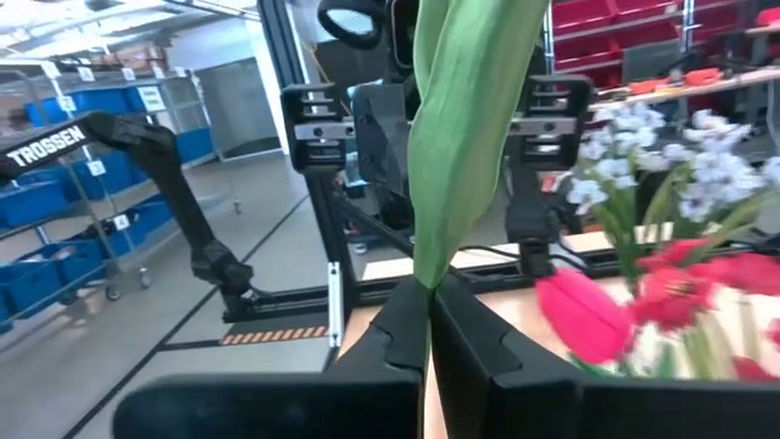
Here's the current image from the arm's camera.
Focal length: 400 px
Looking at the frame, which way is the red flower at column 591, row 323 from the broad green leaf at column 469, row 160, up or down? down
I need the broad green leaf at the red flower. Do I move it left or right in the picture? right
Is the red flower narrow enough to fit between fingers with a 0.019 m opening? No
Judging by depth from the camera, is the broad green leaf closer or farther than the red flower? closer
